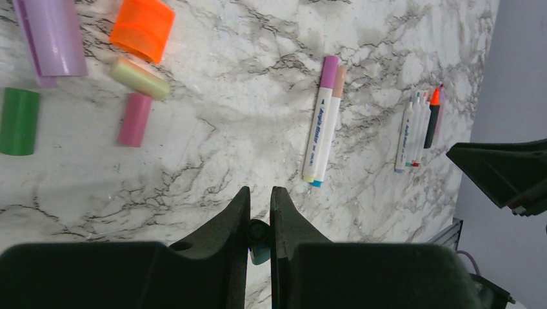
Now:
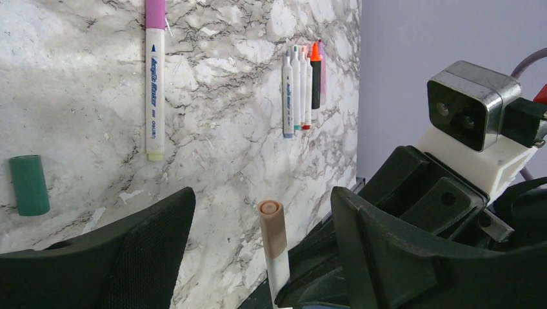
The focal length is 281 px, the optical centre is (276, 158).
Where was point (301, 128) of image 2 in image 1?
[411, 165]
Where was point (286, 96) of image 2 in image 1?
[403, 136]
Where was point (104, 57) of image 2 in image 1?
[293, 108]
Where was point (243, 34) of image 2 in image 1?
[379, 85]
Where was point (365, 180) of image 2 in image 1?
[463, 223]
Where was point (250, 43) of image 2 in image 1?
[383, 91]
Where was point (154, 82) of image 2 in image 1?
[319, 125]
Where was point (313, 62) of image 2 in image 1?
[432, 106]
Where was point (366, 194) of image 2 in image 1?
moved
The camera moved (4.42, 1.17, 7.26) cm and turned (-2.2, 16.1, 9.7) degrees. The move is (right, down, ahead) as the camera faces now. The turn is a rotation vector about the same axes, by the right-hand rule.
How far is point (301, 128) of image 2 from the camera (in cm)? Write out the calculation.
In image 1: (411, 165)
Lens distortion: small
Without the rotation = (411, 165) rotated by (2.2, -16.1, -9.7) degrees = (322, 139)
Disparity in x = 322 - 301 = 21 px
Pixels from centre = 322 - 276 = 46 px
Depth = (focal length * move right - pixels from centre * move ahead) / disparity = (281 * 4.42 - 46 * 7.26) / 21 = (1242.02 - 333.96) / 21 = 908.06 / 21 = 43.2 cm
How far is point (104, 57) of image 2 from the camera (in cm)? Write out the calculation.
In image 1: (293, 108)
Lens distortion: small
Without the rotation = (293, 108) rotated by (2.2, -16.1, -9.7) degrees = (203, 100)
Disparity in x = 203 - 104 = 99 px
Pixels from centre = 203 - 276 = -73 px
Depth = (focal length * move right - pixels from centre * move ahead) / disparity = (281 * 4.42 - (-73) * 7.26) / 99 = (1242.02 - (-529.98)) / 99 = 1772 / 99 = 17.9 cm
